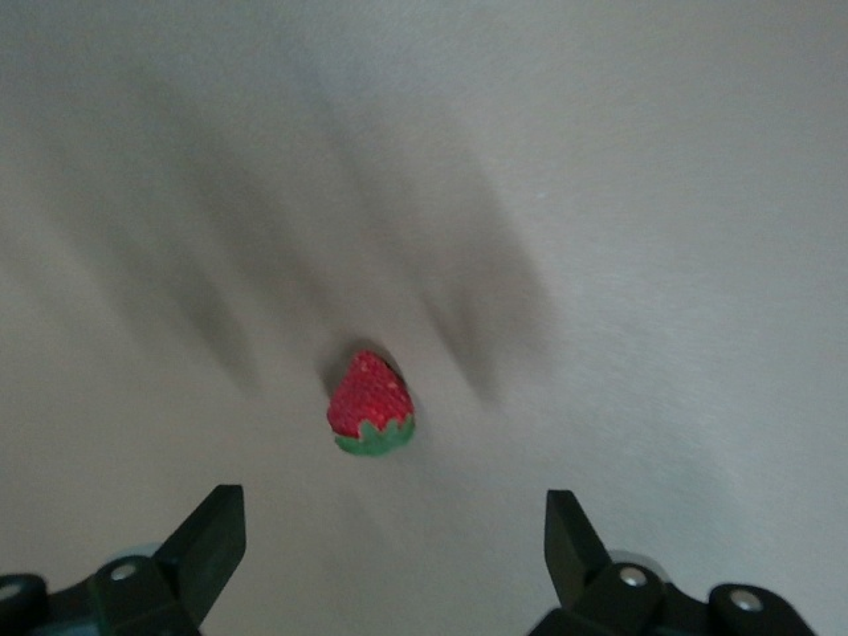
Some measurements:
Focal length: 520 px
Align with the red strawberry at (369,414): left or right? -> left
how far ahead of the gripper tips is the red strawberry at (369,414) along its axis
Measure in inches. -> 1.1 inches
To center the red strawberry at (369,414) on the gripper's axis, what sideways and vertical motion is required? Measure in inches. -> 0.5 inches to the left, 1.1 inches up
